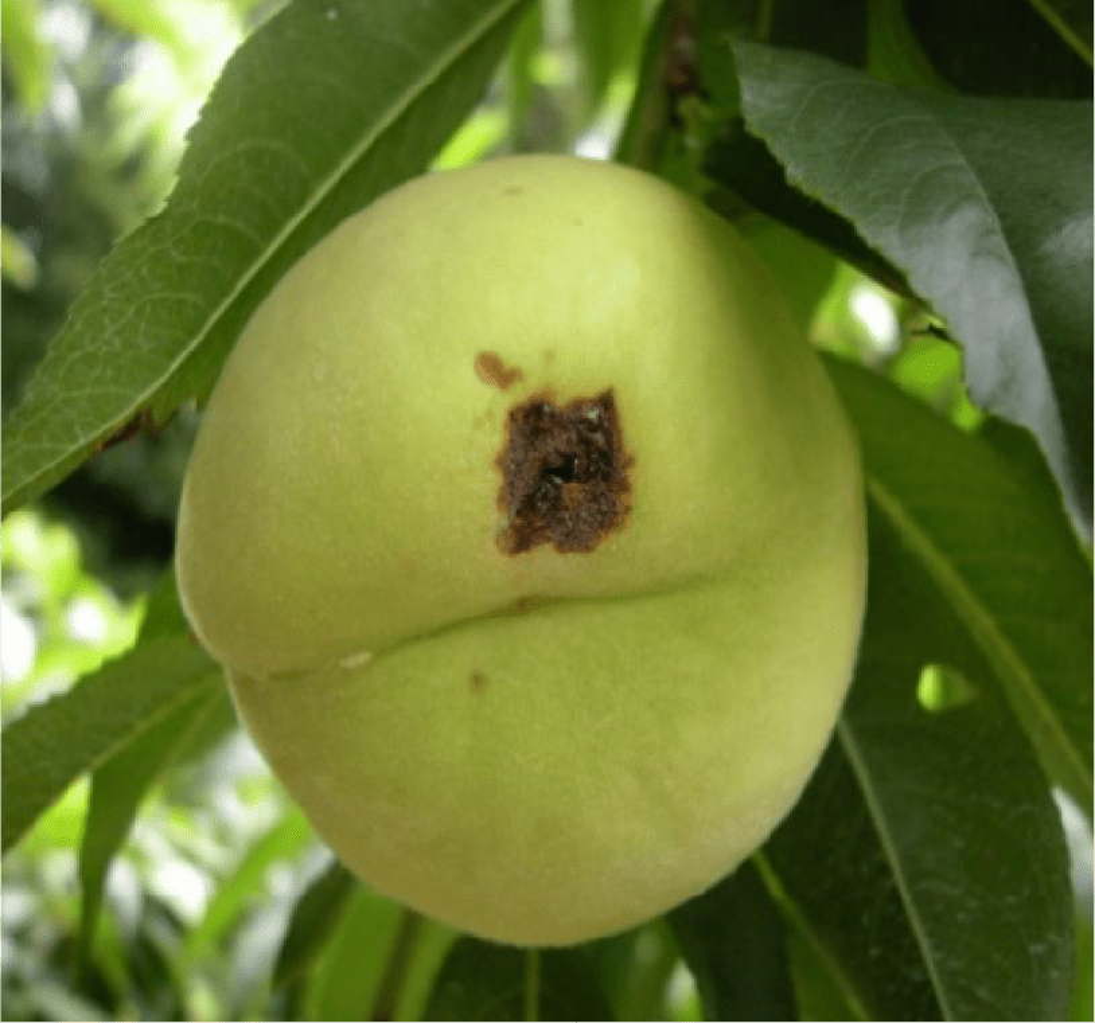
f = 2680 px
- Not the length, the width: how wide is the unripe peach at (x=532, y=549)?
(1) 76 mm
(2) 113 mm
(3) 51 mm
(4) 168 mm
- 3
- Can you estimate how far the brown scab lesion at (x=562, y=475) is from the unripe peach at (x=532, y=549), in millimeters?
- 6 mm.
- Could you tell me the width of the brown scab lesion at (x=562, y=475), in millimeters?
- 10 mm.
- Report the depth value at the brown scab lesion at (x=562, y=475).
(1) 952 mm
(2) 197 mm
(3) 433 mm
(4) 90 mm
- 2
